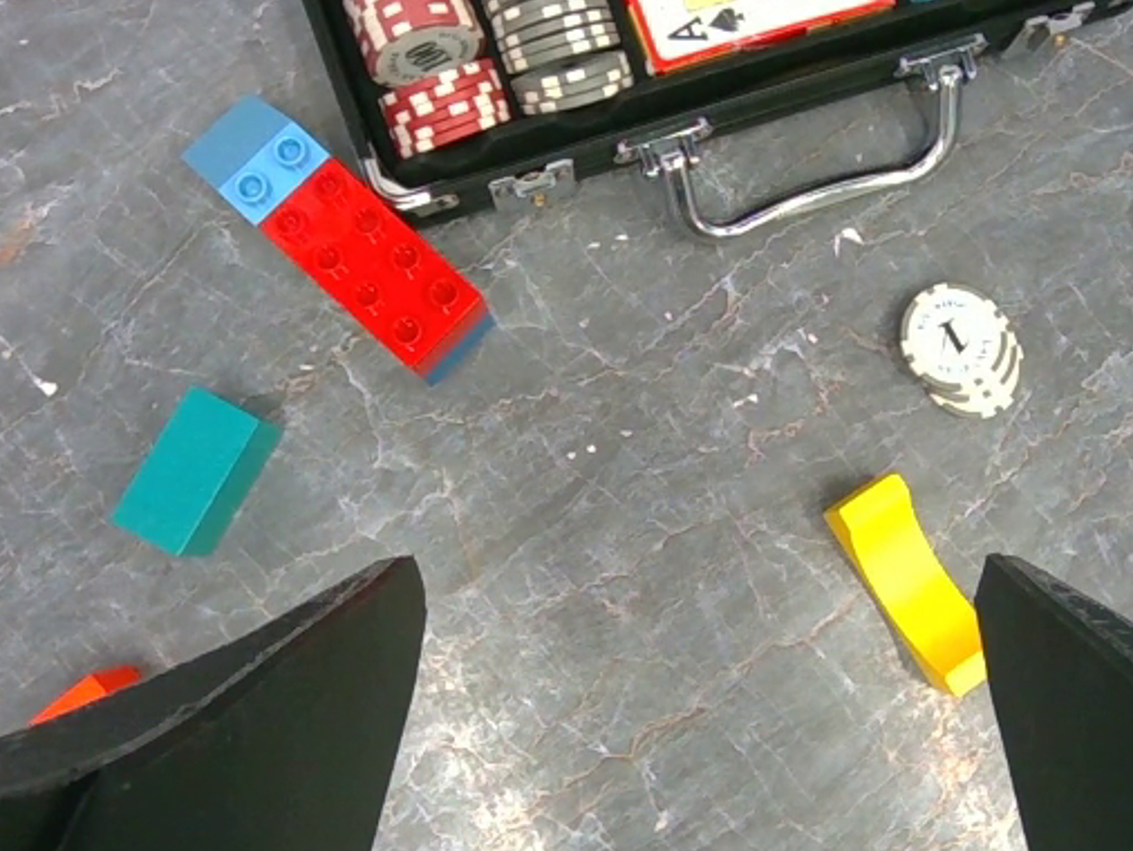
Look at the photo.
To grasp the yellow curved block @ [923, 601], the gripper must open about 0.026 metres.
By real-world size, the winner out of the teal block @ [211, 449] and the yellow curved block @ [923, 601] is the yellow curved block.
